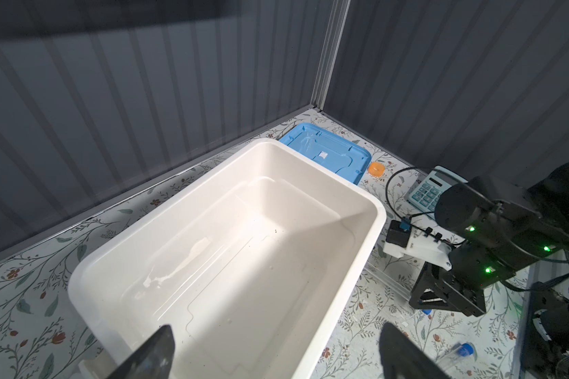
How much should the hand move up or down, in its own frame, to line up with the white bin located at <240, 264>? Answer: 19.8 centimeters down
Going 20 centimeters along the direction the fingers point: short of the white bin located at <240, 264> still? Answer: yes
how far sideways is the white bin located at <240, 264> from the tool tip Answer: 6.3 centimeters left
